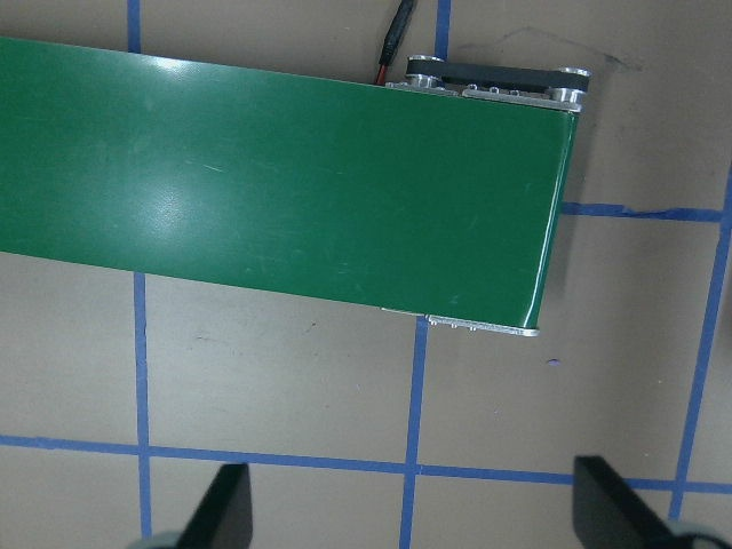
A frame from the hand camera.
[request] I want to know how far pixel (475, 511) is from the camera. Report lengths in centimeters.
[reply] ~48.4 cm.
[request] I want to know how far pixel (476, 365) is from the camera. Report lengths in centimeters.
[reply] ~45.8 cm.
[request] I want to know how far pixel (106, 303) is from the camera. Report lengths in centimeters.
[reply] ~46.2 cm.
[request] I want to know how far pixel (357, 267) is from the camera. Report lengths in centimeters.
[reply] ~37.5 cm.
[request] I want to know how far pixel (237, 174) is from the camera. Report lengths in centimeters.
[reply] ~36.8 cm.
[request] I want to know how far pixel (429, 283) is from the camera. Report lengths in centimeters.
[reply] ~37.5 cm.
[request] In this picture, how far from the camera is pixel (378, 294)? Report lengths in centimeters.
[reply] ~37.8 cm.
